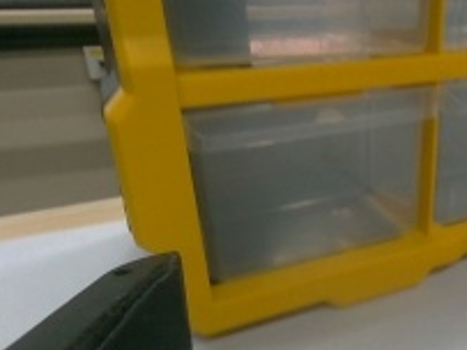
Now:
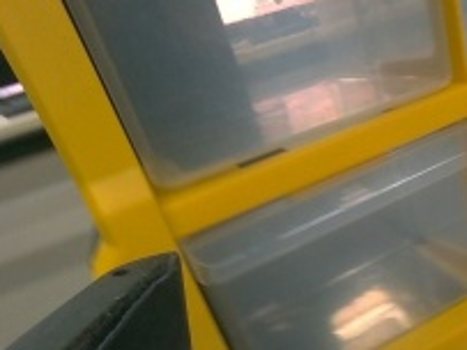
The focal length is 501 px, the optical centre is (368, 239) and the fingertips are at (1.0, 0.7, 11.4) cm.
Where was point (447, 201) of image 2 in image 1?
[399, 160]
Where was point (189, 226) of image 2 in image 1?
[194, 100]
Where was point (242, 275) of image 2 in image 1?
[226, 151]
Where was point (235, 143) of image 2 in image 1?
[244, 48]
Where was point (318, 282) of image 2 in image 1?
[277, 202]
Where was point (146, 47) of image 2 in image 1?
out of view
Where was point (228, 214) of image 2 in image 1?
[227, 100]
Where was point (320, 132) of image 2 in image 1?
[315, 58]
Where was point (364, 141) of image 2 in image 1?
[345, 77]
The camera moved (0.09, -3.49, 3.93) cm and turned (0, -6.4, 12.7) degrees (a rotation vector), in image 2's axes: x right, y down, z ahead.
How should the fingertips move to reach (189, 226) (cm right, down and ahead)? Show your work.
Same point in image 1: (194, 100)
Lens distortion: small
Without the rotation = (194, 100) rotated by (0, 6.4, -12.7) degrees = (229, 139)
Parallax in y = 139 - 226 = -87 px
Pixels from centre = 139 - 239 = -100 px
Depth = (focal length * move down - pixels from centre * move ahead) / parallax = (501 * (-3.49) - (-100) * 3.93) / (-87) = (-1748.49 - (-393)) / (-87) = -1355.49 / (-87) = 15.6 cm
Right of the camera = (x - centre x) * depth / focal length = (189 - 368) * 15.6 / 501 = -5.6 cm
Down from the camera = (y - centre y) * depth / focal length = (226 - 239) * 15.6 / 501 = -0.4 cm
From the fingertips = (right, down, depth) - fingertips = (-5.6, -0.4, 15.6) - (1.0, 0.7, 11.4) = (-6.6, -1.1, 4.2) cm
Would closing now pinch that exact spot? no
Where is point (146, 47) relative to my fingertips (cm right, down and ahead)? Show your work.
Same point in image 1: out of view, so can't triangulate
Depth: about 14.1 cm
Right of the camera = (x - centre x) * depth / focal length = (146 - 368) * 14.1 / 501 = -6.2 cm
Down from the camera = (y - centre y) * depth / focal length = (47 - 239) * 14.1 / 501 = -5.4 cm
From the fingertips = (right, down, depth) - fingertips = (-6.2, -5.4, 14.1) - (1.0, 0.7, 11.4) = (-7.2, -6.1, 2.7) cm
Would closing now pinch that exact spot? no
